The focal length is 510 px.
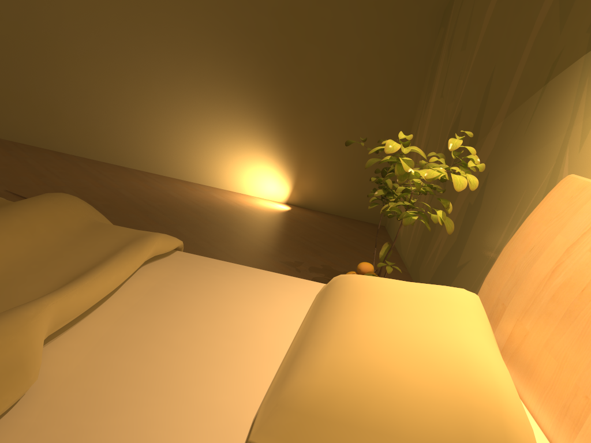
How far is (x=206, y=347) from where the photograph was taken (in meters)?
1.10

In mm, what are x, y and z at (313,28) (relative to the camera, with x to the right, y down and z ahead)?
(146, -1549, 4106)

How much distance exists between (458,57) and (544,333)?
251cm

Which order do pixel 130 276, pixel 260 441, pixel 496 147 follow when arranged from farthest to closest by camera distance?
1. pixel 496 147
2. pixel 130 276
3. pixel 260 441

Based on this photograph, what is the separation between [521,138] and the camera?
204cm

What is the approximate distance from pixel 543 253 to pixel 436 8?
10.6 feet

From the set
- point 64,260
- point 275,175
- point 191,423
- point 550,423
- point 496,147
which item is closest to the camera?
point 191,423

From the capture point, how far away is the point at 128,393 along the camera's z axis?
2.92 feet

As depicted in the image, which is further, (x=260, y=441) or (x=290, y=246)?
(x=290, y=246)

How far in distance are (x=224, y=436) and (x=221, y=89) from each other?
3.74m

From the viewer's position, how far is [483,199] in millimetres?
2291

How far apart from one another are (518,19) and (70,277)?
2.23 m

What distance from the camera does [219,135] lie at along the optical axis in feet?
14.2

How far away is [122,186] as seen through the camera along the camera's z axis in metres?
3.77

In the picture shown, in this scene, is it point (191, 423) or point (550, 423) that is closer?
point (191, 423)

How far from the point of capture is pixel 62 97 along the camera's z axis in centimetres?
431

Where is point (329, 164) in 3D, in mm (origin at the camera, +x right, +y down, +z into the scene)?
(288, -484, 4362)

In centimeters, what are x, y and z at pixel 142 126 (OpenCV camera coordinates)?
(-130, -81, 434)

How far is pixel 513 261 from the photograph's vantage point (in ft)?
4.86

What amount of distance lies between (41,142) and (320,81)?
245cm

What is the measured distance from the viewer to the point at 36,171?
365 cm

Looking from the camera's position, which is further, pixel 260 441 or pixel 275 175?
pixel 275 175

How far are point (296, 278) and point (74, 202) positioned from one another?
0.73 metres
